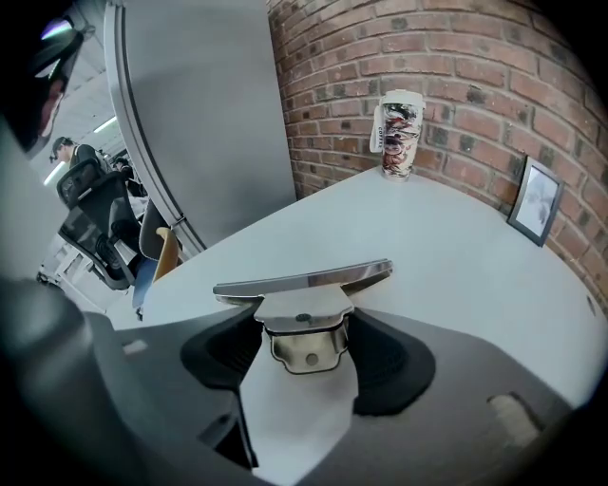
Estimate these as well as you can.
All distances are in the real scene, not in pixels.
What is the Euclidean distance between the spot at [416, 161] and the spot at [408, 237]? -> It comes to 11.4 inches.
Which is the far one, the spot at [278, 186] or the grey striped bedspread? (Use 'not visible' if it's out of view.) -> not visible
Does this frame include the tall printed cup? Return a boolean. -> true
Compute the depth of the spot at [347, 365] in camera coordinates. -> The camera is 2.9 inches from the spot at [347, 365].
